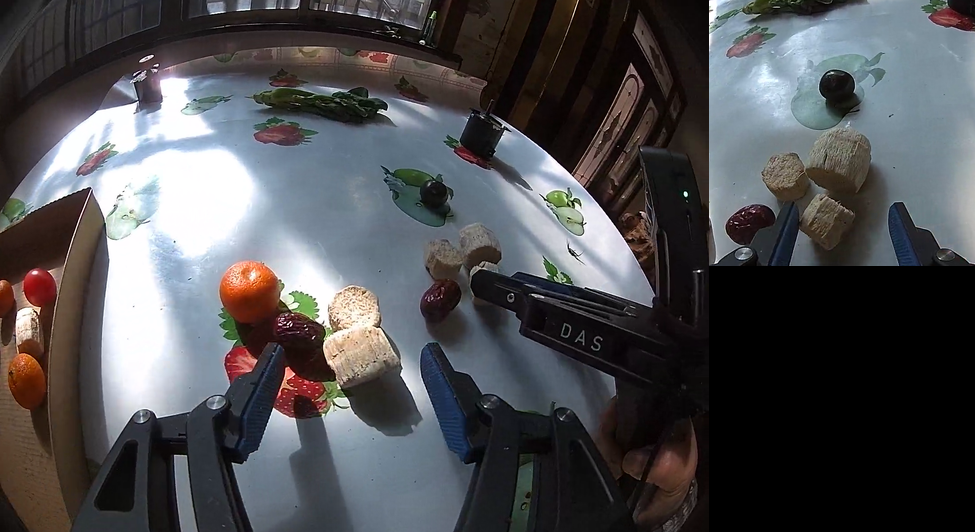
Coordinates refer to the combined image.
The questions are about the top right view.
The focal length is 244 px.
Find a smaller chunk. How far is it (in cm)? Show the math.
Pixel: (827, 219)
Edges: (807, 207), (843, 234)
Size in pixels = √((843 - 807)² + (234 - 207)²) = 45 px
Actual size ≈ 2.3 cm
Depth = focal length · actual size / size in pixels = 244 · 2.3 / 45 = 12.5 cm
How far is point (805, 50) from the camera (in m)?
0.244
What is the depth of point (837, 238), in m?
0.116
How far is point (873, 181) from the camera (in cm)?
14.5
